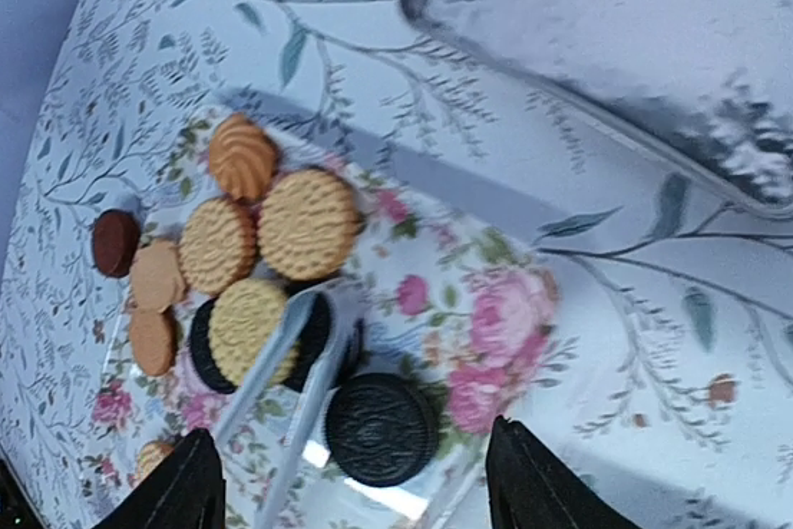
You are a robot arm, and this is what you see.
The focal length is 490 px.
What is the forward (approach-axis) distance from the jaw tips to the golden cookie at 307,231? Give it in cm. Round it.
11 centimetres
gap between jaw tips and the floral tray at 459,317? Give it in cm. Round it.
9 centimetres
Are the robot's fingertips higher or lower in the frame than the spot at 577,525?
Higher
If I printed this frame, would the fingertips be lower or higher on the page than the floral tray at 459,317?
Lower
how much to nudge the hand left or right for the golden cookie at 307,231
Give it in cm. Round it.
Left: 2 centimetres
